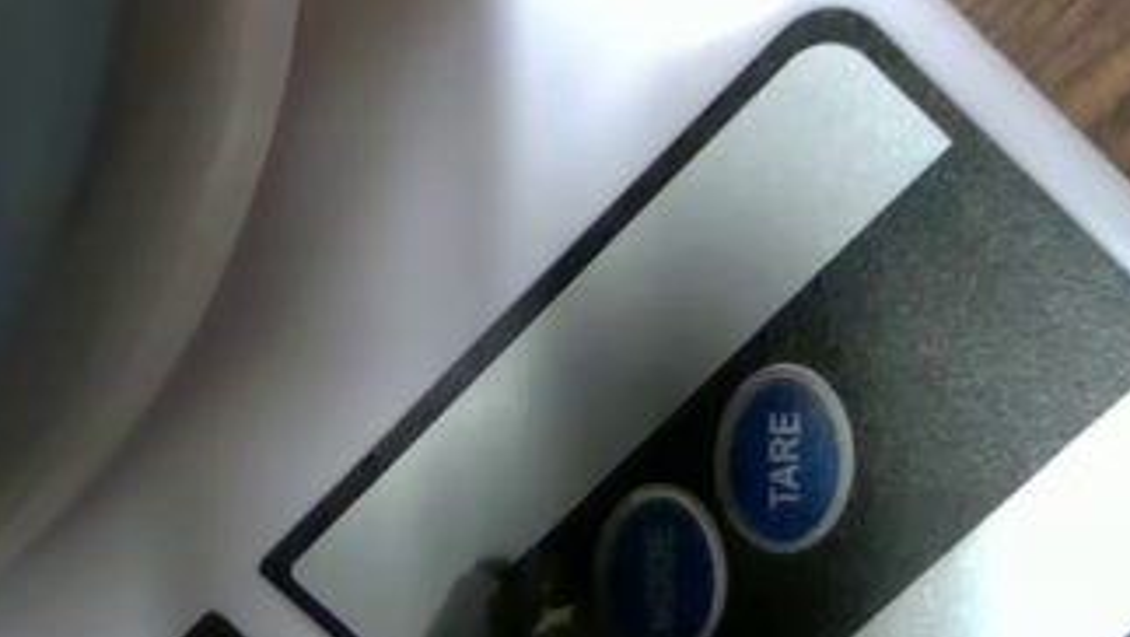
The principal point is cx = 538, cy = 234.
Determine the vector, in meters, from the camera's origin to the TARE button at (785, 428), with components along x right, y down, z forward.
(0.020, 0.016, 0.092)

